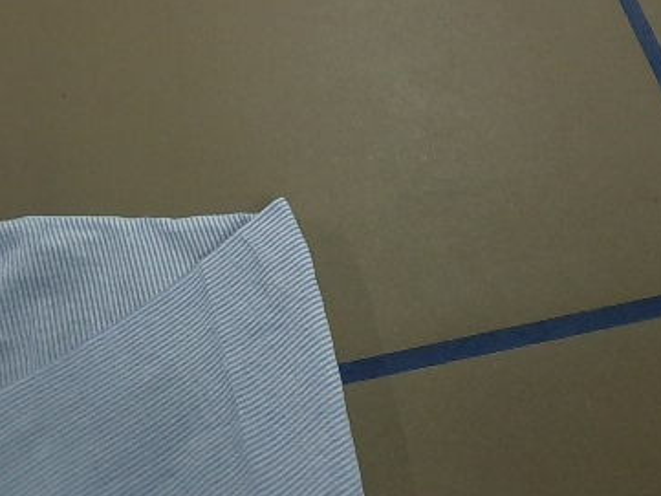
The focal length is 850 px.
The actual distance between the spot at pixel (467, 193) and the spot at pixel (24, 86) is close to 25.3 centimeters.
Looking at the spot at pixel (473, 359) and the spot at pixel (312, 52), the one further back is the spot at pixel (312, 52).
The distance between the lens and the spot at pixel (6, 26) is 48.3 centimeters.
The Euclidean distance from the spot at pixel (473, 359) to the spot at pixel (312, 52) measures 19.2 centimeters.
